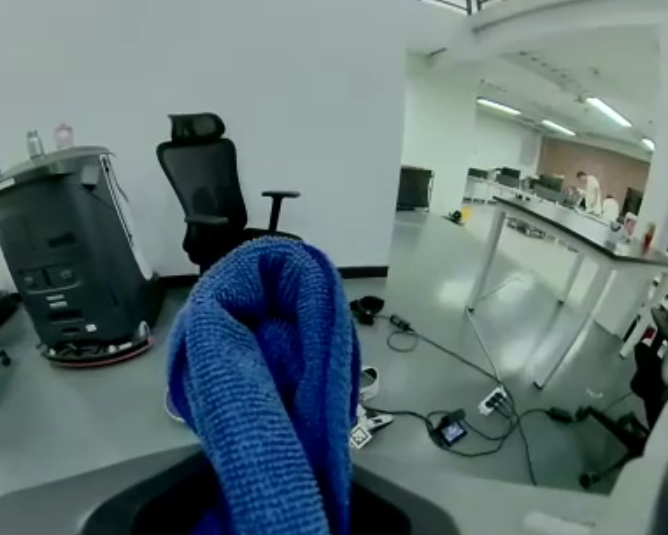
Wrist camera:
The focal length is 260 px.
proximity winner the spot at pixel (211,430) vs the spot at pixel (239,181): The spot at pixel (211,430).
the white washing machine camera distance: Not visible.
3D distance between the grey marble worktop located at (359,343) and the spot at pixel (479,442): Not visible.
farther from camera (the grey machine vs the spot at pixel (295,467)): The grey machine.
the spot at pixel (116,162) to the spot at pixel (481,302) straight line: 102.5 inches.
